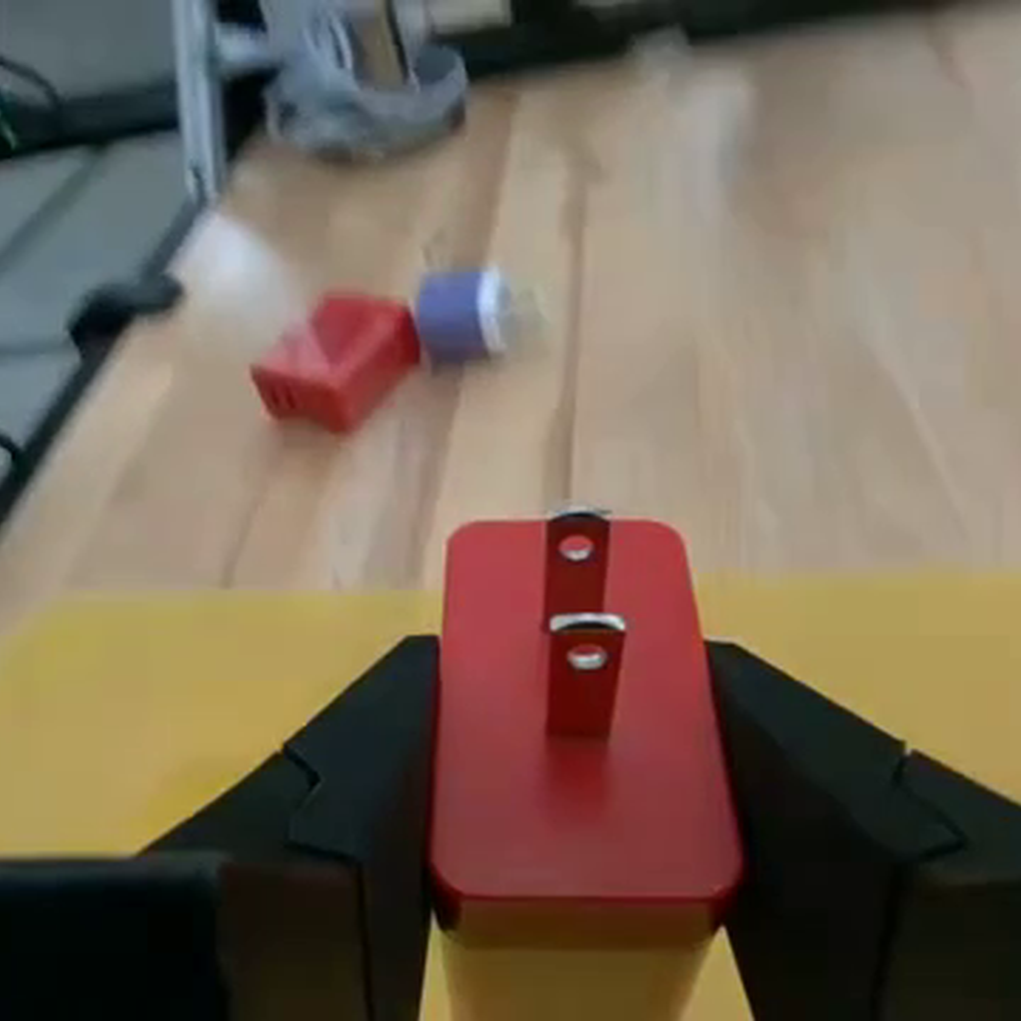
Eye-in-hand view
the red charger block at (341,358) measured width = 45 mm
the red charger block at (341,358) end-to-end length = 67 mm
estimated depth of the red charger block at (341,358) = 354 mm
